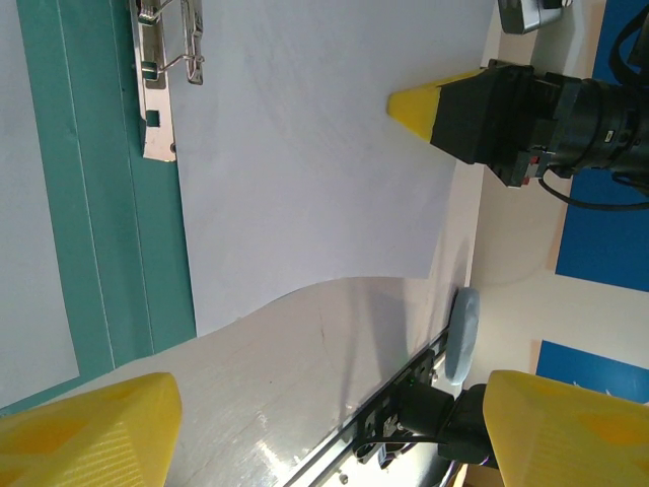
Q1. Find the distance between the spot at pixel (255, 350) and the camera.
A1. 289 millimeters

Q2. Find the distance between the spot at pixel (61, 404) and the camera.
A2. 75 millimeters

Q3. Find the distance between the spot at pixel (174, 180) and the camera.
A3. 211 millimeters

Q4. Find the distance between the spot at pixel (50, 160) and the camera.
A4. 164 millimeters

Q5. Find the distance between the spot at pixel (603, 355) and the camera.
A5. 656 millimeters

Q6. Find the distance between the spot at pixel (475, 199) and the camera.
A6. 649 millimeters

